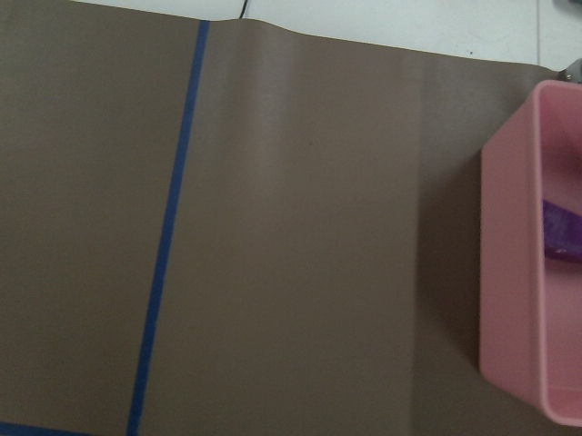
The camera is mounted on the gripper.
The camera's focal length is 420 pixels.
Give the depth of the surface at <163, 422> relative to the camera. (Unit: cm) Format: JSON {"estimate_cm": 34.3}
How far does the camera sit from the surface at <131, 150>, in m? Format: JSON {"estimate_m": 0.387}
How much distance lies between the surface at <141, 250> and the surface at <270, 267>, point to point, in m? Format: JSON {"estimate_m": 0.114}
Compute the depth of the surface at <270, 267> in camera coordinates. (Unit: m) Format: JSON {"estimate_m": 0.370}
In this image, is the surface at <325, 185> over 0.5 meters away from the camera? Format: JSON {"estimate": false}
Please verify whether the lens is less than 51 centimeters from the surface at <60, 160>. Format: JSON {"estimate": true}
